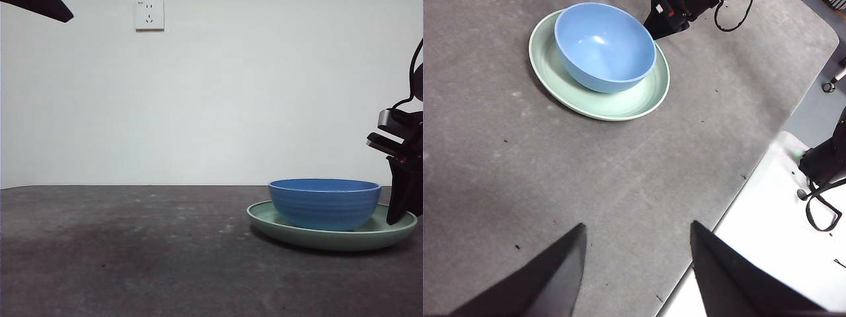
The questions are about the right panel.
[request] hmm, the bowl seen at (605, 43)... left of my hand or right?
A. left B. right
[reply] A.
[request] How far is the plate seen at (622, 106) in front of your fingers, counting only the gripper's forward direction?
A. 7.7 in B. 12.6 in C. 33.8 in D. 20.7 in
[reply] B.
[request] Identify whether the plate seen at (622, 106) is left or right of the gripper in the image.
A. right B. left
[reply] B.
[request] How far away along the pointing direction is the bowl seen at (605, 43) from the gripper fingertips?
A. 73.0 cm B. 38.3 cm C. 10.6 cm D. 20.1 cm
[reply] B.
